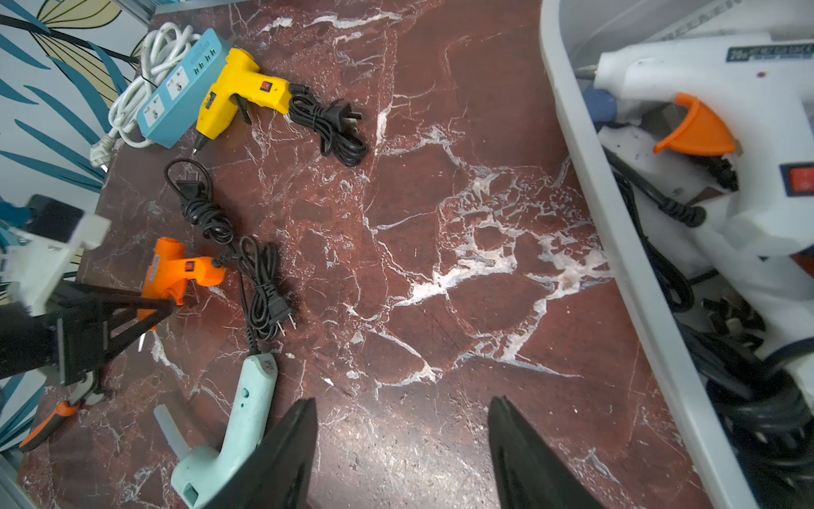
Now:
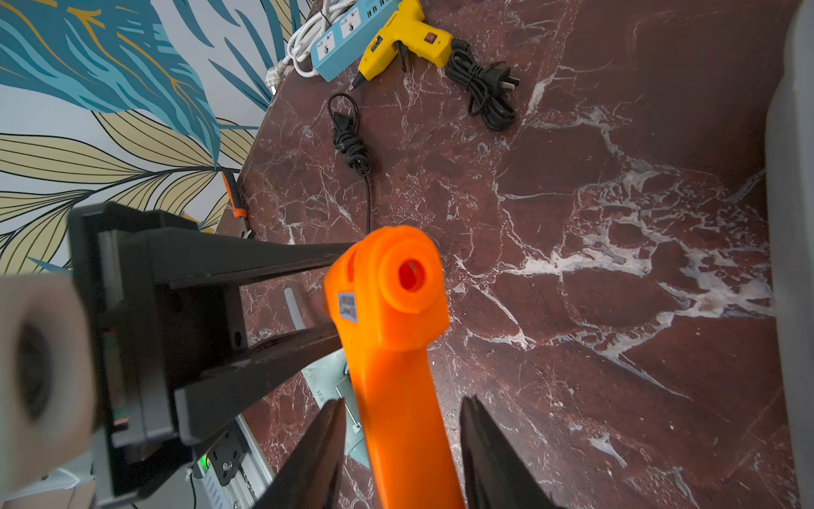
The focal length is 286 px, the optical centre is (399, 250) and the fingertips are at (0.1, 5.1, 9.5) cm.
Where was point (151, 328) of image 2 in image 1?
out of view
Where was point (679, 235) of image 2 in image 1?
[529, 225]
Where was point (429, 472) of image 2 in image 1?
out of view
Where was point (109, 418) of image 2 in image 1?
out of view
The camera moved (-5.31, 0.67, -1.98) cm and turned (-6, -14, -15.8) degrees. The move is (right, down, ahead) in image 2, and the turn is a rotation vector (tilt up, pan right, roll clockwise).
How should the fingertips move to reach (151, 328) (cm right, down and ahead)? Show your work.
Same point in image 1: out of view, so can't triangulate
Estimated depth ≈ 10.0 cm
Right of the camera = (x - centre x) · depth / focal length = (151 - 399) · 10.0 / 286 = -8.7 cm
Down from the camera = (y - centre y) · depth / focal length = (328 - 250) · 10.0 / 286 = 2.7 cm
Offset = (right, down, depth) - fingertips = (-8.7, 2.7, 10.0) - (0.1, 5.1, 9.5) = (-8.8, -2.4, 0.5) cm
Is that point where the fingertips would close? no
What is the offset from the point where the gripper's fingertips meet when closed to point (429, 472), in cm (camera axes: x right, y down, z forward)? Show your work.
Same point in image 1: out of view, so can't triangulate
Estimated depth ≈ 7.9 cm
Right of the camera ≈ 0.8 cm
Down from the camera ≈ 5.7 cm
Offset = (right, down, depth) - fingertips = (0.8, 5.7, 7.9) - (0.1, 5.1, 9.5) = (0.7, 0.6, -1.6) cm
Is that point where the fingertips would close? yes
